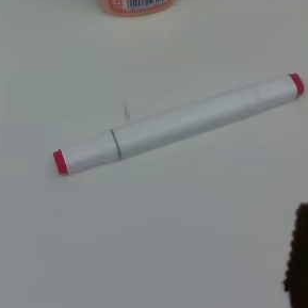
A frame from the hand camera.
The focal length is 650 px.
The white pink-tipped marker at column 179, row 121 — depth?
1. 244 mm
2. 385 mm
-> 2. 385 mm
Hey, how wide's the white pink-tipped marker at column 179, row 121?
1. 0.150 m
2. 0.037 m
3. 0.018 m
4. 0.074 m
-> 3. 0.018 m
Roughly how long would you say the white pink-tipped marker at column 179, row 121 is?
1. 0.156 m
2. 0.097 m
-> 1. 0.156 m
